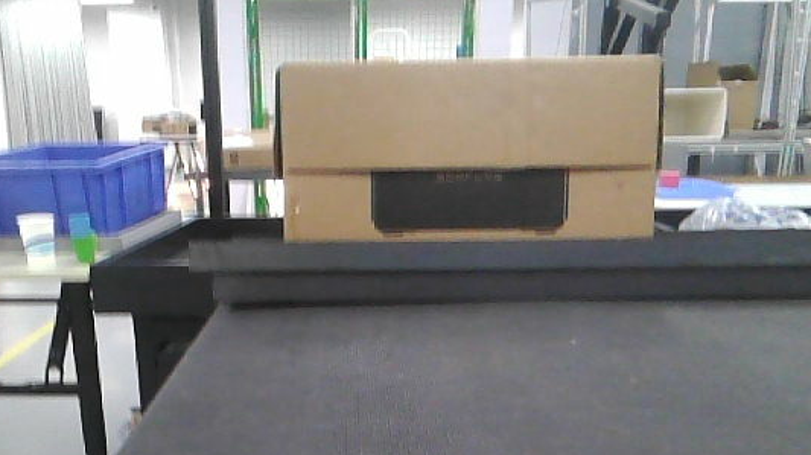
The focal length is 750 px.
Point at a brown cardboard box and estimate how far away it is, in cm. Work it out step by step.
Position in the image: (457, 122)
Edge pixels: (281, 154), (657, 146)
Span in pixels = sqrt((657 - 281)**2 + (154 - 146)**2) = 376 px
True span ~ 45.6 cm
Distance from the camera = focal length * true span / span in pixels = 750 * 45.6 / 376 = 91.0 cm
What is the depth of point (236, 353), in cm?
77.3
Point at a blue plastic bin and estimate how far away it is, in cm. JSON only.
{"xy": [111, 183], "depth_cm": 148.6}
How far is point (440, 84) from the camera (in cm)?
89.6
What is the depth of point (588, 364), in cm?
71.2
